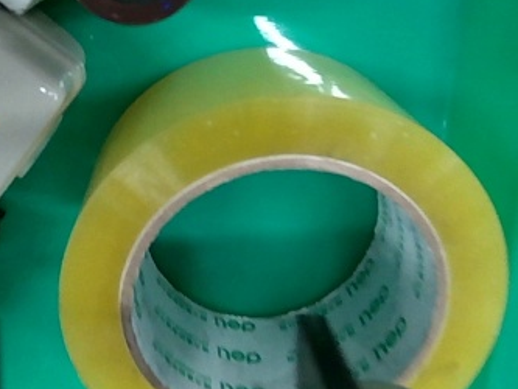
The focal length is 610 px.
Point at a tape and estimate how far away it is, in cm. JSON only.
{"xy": [198, 381], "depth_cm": 17.1}
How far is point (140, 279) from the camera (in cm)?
17.7
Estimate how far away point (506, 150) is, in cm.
16.8
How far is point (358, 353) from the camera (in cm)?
17.6
